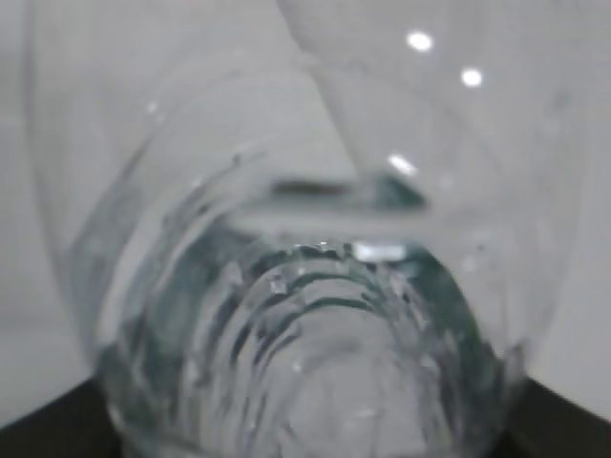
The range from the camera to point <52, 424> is 2.6 inches.
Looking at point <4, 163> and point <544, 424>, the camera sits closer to point <544, 424>.
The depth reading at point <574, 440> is 2.4 inches.
